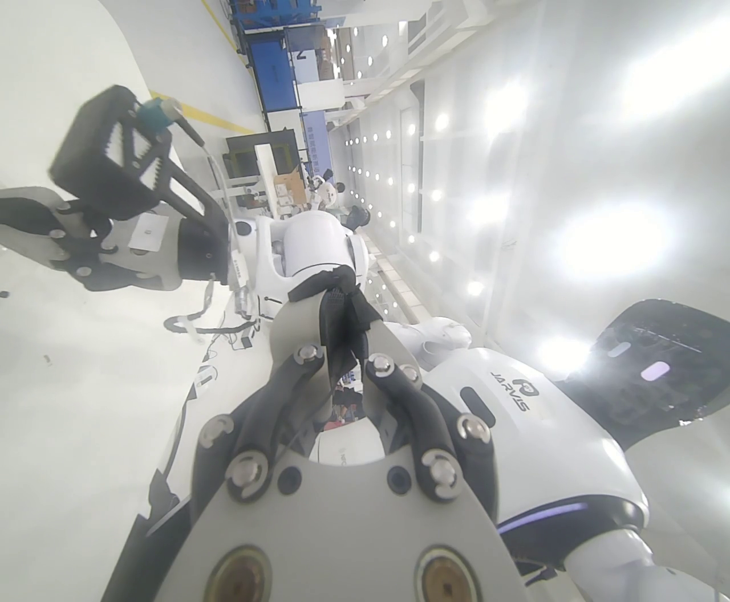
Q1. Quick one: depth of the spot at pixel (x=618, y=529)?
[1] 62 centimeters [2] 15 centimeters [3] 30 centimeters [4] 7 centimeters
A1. 3

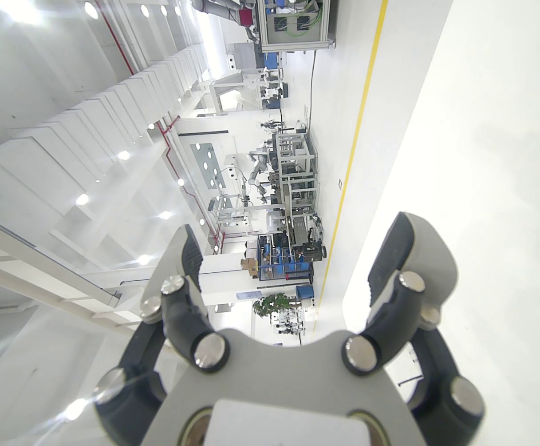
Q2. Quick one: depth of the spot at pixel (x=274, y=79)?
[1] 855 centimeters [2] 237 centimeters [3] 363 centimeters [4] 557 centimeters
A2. 4

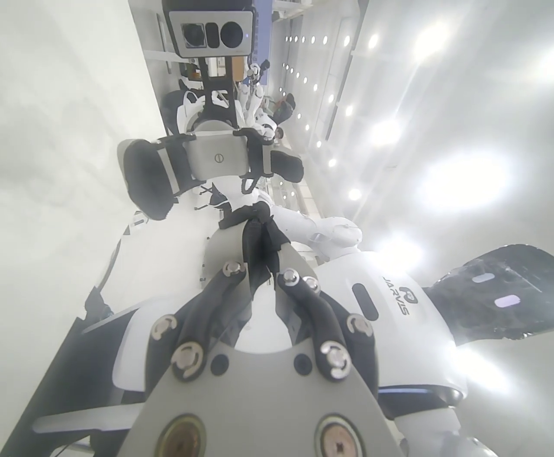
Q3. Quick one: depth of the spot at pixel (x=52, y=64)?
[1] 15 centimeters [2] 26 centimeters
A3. 2

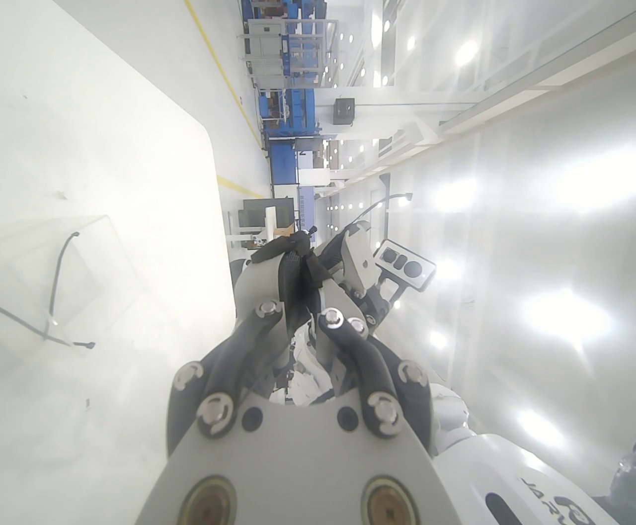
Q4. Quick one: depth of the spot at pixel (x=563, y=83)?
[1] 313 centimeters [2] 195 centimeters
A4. 1

